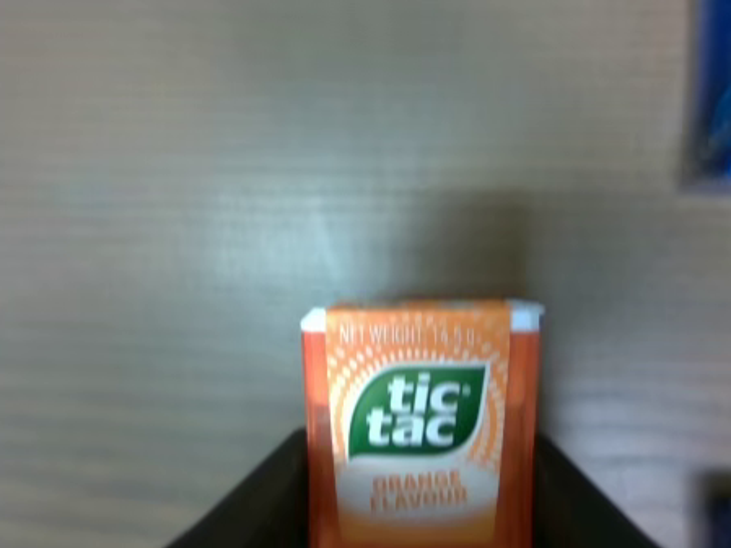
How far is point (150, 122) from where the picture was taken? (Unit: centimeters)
14 centimeters.

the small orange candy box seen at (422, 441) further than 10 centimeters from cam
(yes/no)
No.

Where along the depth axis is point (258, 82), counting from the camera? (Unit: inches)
5 inches.

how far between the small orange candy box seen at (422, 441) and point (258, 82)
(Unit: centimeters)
10 centimeters.

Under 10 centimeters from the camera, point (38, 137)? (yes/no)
No.

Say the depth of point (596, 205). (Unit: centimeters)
13 centimeters.

